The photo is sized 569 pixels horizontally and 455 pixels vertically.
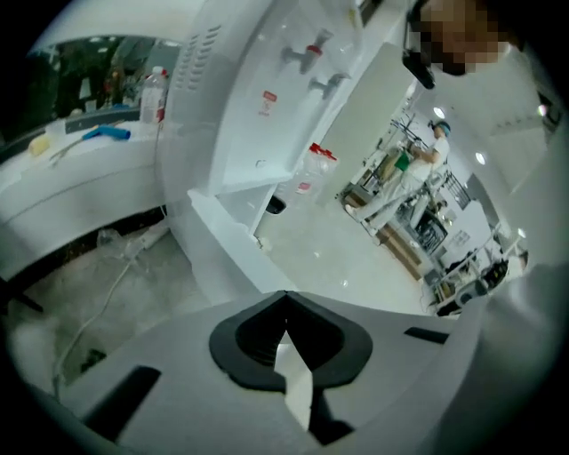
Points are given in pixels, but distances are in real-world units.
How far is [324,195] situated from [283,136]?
1158mm

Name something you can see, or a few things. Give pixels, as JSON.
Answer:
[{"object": "door", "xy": [223, 249]}]

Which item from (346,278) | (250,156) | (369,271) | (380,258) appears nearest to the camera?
(250,156)

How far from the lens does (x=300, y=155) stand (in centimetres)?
36.4

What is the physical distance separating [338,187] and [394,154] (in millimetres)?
1206

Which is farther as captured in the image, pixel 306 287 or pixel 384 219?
pixel 384 219

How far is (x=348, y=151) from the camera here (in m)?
1.084

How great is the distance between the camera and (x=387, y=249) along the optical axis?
1662mm

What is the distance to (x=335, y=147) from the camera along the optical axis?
3.700 feet

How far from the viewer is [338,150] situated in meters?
1.127

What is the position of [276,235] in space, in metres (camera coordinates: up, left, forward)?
(-0.058, 0.049, 0.800)

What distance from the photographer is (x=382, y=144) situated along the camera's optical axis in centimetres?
146.8

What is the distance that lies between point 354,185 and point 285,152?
7.253 ft

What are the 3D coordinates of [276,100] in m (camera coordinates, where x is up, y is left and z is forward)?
(0.224, 0.015, 0.190)

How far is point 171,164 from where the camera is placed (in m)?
0.258

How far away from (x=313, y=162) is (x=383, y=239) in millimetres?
1608

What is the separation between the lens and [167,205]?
392mm

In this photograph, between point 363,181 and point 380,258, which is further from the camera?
point 363,181
